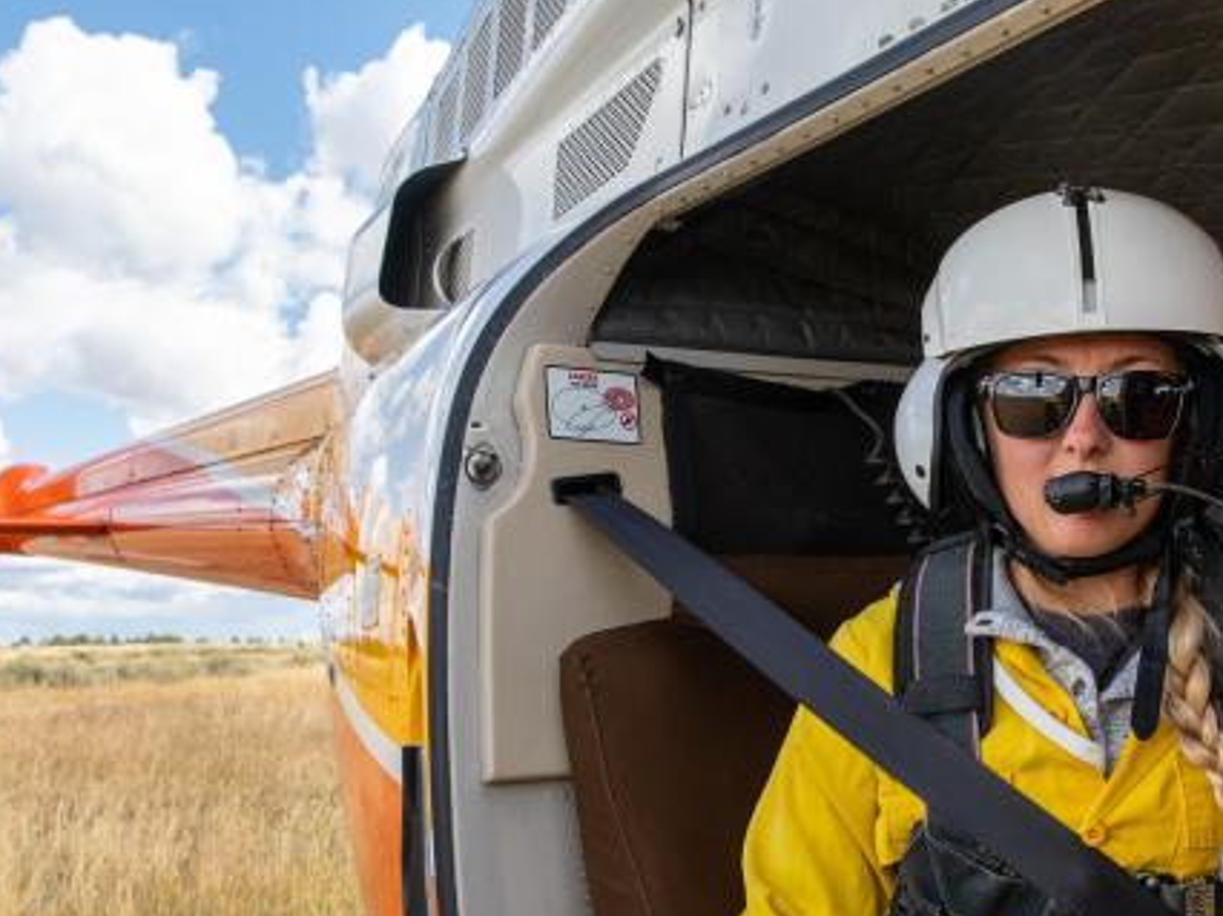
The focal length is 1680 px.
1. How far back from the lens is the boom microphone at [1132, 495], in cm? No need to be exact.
The camera is separated from the boom microphone at [1132, 495] by 108 cm.
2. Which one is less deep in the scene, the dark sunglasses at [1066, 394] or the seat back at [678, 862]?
Comparing the dark sunglasses at [1066, 394] and the seat back at [678, 862], the smaller distance from the camera belongs to the dark sunglasses.
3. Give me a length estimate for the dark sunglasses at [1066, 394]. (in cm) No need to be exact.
The physical length of the dark sunglasses at [1066, 394] comes to roughly 14 cm.
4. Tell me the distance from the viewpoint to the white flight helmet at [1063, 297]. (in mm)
The estimated depth of the white flight helmet at [1063, 297] from the camera is 1150 mm.
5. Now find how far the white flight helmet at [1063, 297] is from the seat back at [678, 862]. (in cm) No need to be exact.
The distance from the seat back at [678, 862] to the white flight helmet at [1063, 297] is 56 cm.
